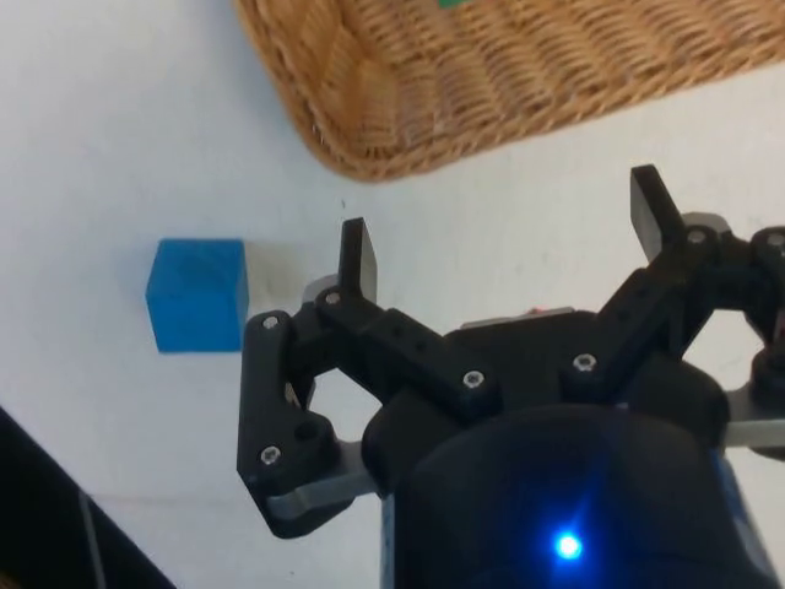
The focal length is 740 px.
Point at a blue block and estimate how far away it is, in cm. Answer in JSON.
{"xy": [198, 287], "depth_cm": 41.5}
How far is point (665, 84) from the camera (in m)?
0.32
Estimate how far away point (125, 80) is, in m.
0.38
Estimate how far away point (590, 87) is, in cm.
32.4
